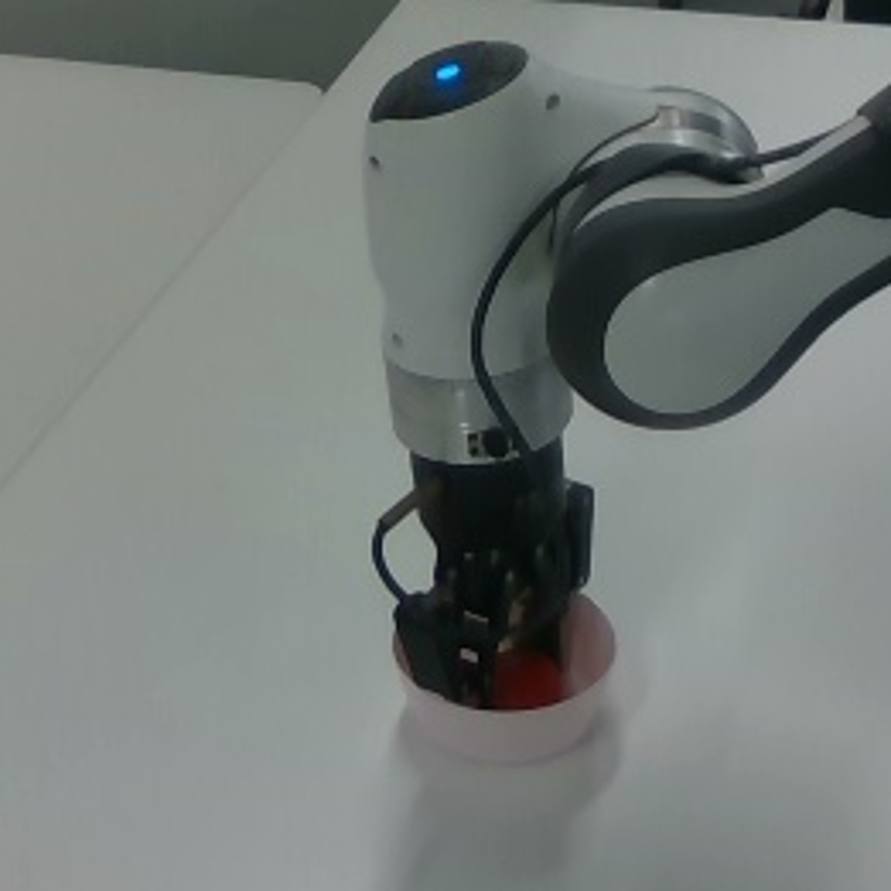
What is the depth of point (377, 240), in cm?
91.6
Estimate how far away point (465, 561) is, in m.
1.002
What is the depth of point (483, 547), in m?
0.991
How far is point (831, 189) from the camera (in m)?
0.794
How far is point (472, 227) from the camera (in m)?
0.886
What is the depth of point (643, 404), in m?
0.837
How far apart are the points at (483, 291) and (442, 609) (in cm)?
17.4
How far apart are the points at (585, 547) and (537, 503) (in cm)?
10.6
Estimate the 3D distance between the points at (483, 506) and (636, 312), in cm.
18.5
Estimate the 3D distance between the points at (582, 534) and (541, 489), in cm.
10.0
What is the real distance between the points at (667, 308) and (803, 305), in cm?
5.5
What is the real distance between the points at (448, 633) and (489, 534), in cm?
5.3
